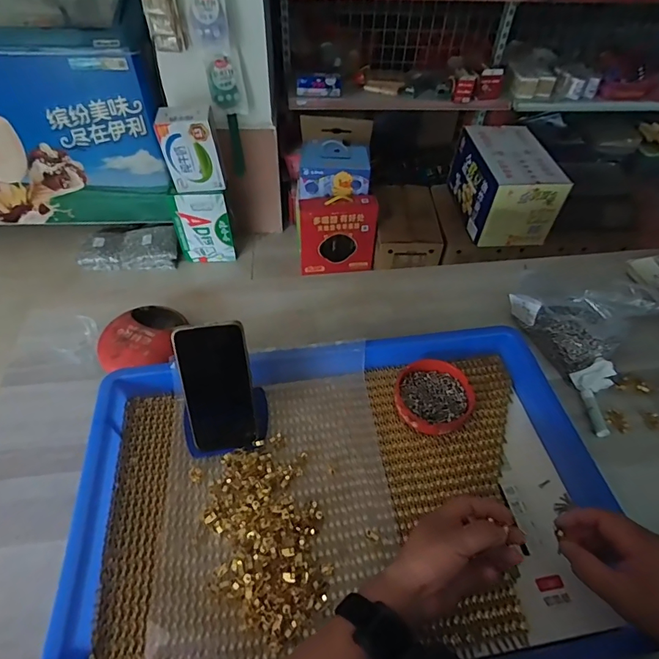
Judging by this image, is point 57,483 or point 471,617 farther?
point 57,483

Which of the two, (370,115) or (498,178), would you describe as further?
(370,115)

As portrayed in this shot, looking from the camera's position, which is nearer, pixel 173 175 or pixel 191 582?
pixel 191 582

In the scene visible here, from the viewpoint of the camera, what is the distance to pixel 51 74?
1.46m

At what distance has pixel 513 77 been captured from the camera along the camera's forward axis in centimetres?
173.3

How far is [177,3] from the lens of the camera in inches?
53.26

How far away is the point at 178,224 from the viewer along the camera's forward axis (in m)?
1.76

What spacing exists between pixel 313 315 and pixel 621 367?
521mm

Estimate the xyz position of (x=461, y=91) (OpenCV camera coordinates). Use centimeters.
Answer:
(51.8, -93.2, 171.0)

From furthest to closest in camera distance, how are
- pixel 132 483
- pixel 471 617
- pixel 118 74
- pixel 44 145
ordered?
pixel 44 145 > pixel 118 74 > pixel 132 483 > pixel 471 617

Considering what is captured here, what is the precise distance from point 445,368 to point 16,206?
78.77 inches

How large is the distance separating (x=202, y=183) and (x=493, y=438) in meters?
1.45

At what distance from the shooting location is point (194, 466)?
0.52 m

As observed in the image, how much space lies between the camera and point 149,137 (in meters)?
1.62

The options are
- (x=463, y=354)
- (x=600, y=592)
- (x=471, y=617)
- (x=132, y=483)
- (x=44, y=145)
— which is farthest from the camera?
(x=44, y=145)

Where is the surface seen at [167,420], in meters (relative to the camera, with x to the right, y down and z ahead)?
(-0.208, 0.116, 0.560)

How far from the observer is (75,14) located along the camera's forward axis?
213.5 cm

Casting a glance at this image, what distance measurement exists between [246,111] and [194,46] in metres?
0.26

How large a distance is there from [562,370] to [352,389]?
1.055 feet

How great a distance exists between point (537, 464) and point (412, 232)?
137.8 cm

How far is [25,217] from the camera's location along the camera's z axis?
1.89 m

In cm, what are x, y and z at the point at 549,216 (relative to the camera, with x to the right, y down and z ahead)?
(78.6, -40.3, 156.1)

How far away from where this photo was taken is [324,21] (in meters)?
1.78
